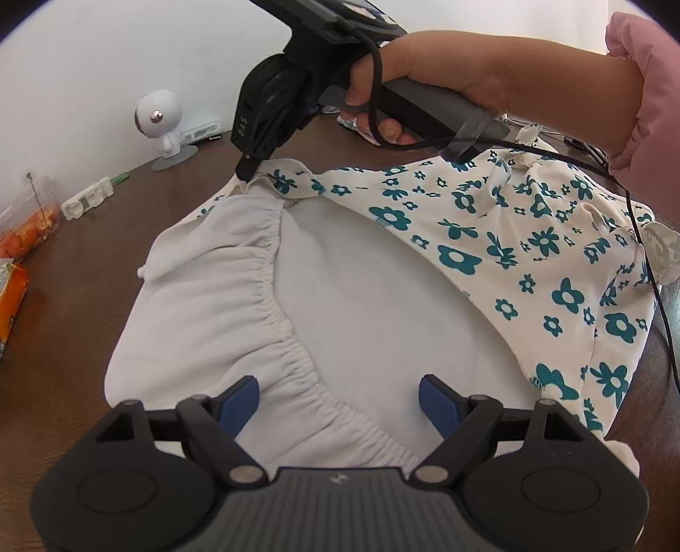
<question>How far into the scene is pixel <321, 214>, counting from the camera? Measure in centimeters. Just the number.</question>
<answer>25.6</answer>
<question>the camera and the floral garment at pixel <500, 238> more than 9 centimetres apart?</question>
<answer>Yes.</answer>
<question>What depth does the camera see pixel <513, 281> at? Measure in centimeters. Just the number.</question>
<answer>19.4</answer>
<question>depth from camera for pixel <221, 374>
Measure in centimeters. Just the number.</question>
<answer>16.9</answer>
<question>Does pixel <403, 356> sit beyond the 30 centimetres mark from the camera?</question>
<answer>No.</answer>
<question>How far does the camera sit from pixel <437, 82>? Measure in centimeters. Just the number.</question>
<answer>14.0</answer>
